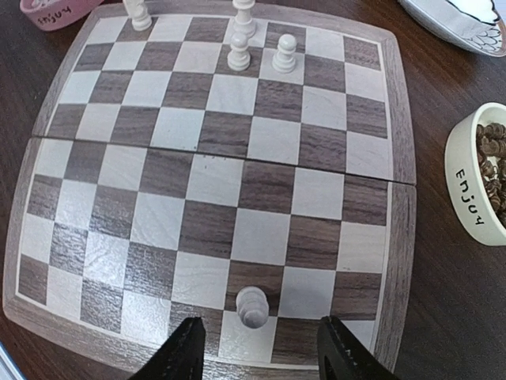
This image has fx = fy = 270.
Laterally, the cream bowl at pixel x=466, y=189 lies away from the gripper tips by 6.3 inches to the right.
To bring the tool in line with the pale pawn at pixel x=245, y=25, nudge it left.
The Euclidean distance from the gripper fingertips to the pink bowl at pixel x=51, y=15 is 13.2 inches.
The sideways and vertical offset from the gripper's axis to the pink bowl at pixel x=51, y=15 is 8.7 inches to the left and 7.1 inches up.
